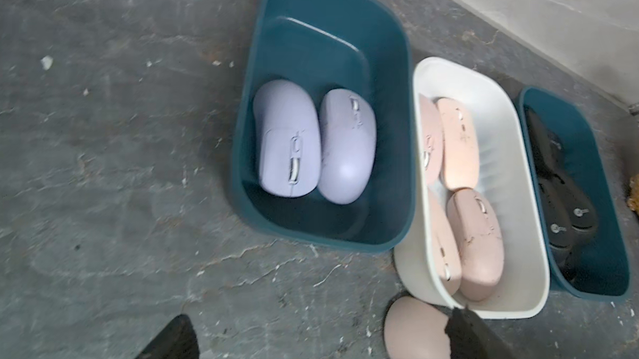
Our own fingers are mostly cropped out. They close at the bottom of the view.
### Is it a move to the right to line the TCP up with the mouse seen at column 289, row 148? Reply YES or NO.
NO.

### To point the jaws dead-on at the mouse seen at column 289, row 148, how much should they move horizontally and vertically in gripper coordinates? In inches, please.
1.2 in left / 2.4 in down.

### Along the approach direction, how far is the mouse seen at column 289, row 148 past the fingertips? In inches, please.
8.3 in.

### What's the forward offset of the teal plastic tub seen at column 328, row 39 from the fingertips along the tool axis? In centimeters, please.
35.5 cm.

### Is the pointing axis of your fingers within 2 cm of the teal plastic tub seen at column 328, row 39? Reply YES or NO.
YES.

